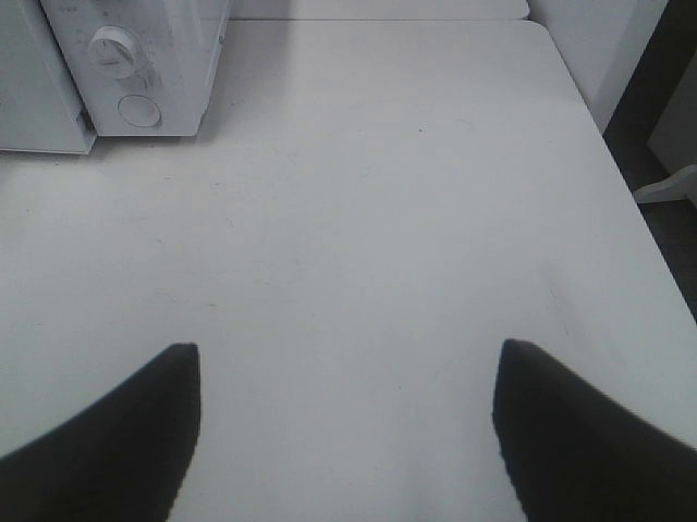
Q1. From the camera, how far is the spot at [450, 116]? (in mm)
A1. 571

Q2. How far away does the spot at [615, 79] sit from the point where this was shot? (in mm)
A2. 567

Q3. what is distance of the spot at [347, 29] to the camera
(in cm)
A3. 67.5

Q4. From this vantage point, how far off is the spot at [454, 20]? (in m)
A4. 0.697

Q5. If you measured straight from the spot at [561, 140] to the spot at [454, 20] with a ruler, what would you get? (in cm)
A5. 24.5

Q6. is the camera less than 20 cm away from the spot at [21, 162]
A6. No

